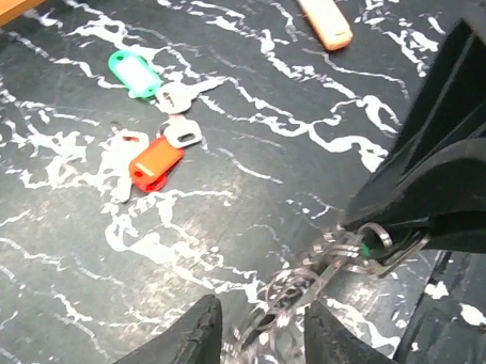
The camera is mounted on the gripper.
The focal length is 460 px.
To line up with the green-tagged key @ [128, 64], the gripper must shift left.
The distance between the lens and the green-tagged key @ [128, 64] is 34.9 cm.
